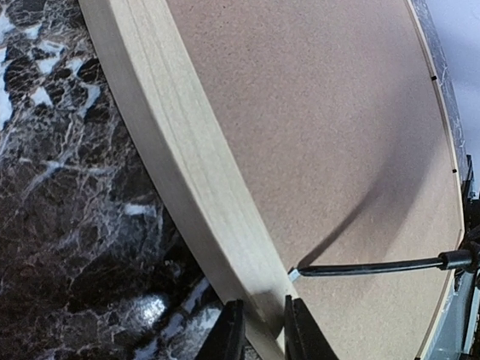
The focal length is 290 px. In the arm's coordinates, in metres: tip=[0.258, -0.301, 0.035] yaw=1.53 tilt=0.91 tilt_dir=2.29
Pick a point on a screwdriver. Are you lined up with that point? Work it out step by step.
Screwdriver: at (474, 255)
Spot straight below the gripper: (232, 299)
Error right in the image: about 0.084 m
Error up in the image: about 0.007 m
Image right, in the arm's axes = (cos(yaw), sin(yaw)) = (cos(1.53), sin(1.53)) = (0.041, 0.999)
Image up, in the arm's axes = (-sin(yaw), cos(yaw)) = (-0.999, 0.041)
Move = error right * image right + error up * image up = 0.084 * (0.041, 0.999) + 0.007 * (-0.999, 0.041) = (-0.004, 0.084) m
New position = tip + move = (0.258, -0.301) + (-0.004, 0.084) = (0.254, -0.217) m
Distance to move = sqrt((-0.004)^2 + 0.084^2) = 0.084 m
Lined up (within 0.02 m)? 0.084 >= 0.02, so no
